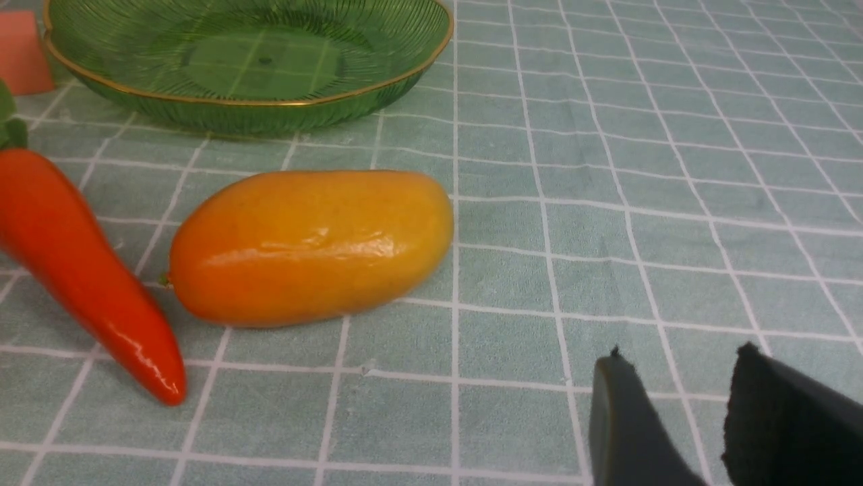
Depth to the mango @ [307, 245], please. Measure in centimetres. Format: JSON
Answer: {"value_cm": 23.4}
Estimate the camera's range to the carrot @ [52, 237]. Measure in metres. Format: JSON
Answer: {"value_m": 0.244}
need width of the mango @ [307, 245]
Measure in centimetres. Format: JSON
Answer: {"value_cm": 6.4}
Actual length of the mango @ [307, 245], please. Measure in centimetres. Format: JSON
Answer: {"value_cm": 11.1}
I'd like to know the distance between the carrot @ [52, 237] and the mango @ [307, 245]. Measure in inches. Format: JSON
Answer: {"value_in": 4.1}
